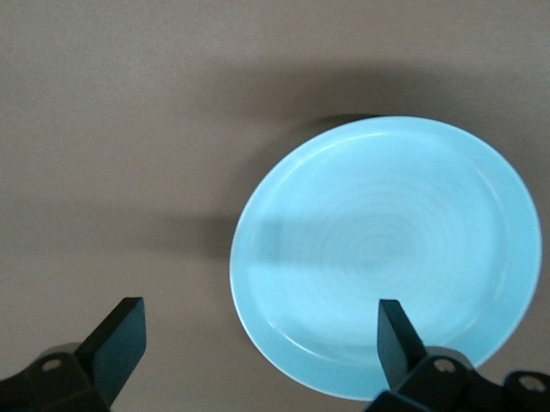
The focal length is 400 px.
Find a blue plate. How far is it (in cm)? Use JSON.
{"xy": [401, 208], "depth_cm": 24.5}
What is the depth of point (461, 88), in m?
0.231
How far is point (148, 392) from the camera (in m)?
0.276
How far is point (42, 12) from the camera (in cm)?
21.6
